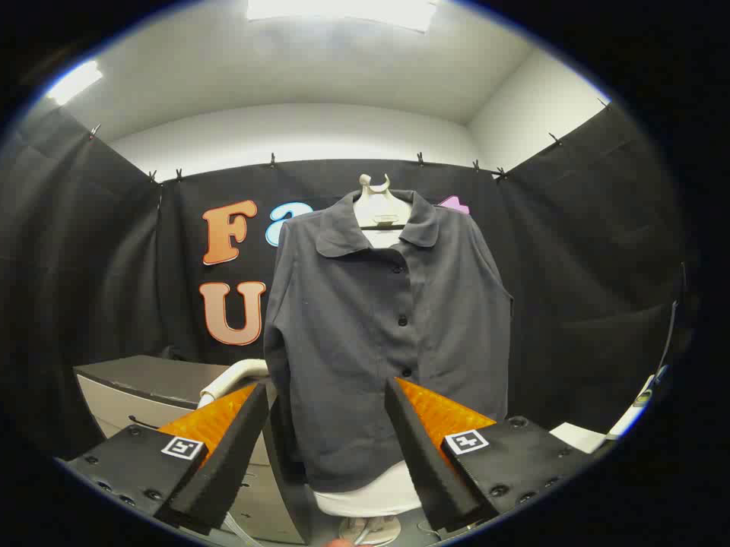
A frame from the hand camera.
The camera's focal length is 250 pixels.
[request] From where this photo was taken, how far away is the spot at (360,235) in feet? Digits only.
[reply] 1.4
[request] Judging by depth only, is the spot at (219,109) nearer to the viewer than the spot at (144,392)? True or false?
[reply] False.
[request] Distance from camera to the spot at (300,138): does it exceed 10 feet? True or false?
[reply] False.
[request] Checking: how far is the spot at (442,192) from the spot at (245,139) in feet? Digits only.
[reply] 4.3
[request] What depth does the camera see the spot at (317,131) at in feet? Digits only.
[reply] 4.6
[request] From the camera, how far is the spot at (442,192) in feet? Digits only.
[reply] 4.2
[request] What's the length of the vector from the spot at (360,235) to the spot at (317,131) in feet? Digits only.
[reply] 4.8
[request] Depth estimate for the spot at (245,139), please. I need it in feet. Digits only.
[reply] 4.1
